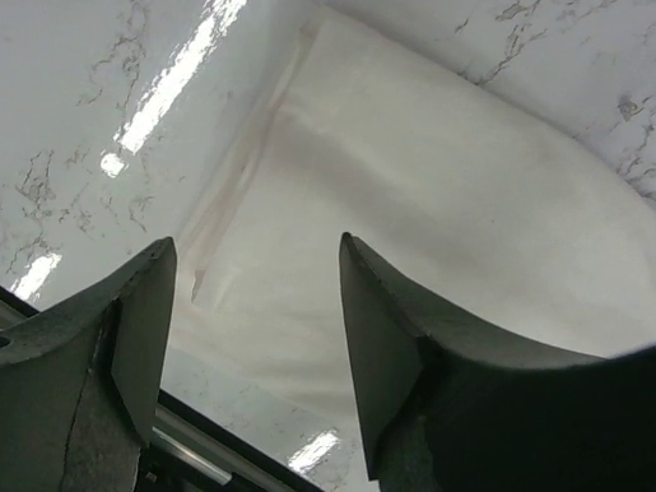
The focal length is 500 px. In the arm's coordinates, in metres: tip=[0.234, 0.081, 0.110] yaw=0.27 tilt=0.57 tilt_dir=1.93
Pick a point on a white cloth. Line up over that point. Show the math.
White cloth: at (371, 144)
Going straight down, the gripper lands at: (268, 161)
Gap right in the image ≈ 0.050 m
Gap up in the image ≈ 0.009 m
Image right, in the arm's axes = (cos(yaw), sin(yaw)) = (cos(0.27), sin(0.27)) = (0.964, 0.267)
Image up, in the arm's axes = (-sin(yaw), cos(yaw)) = (-0.267, 0.964)
Move = gap right · image right + gap up · image up = 0.050 · (0.964, 0.267) + 0.009 · (-0.267, 0.964) = (0.046, 0.022) m
Target = tip + move = (0.234, 0.081) + (0.046, 0.022) = (0.280, 0.103) m
Length of the move = √(0.046² + 0.022²) = 0.051 m
Lined up before moving (within 0.02 m)? 0.051 ≥ 0.02, so no
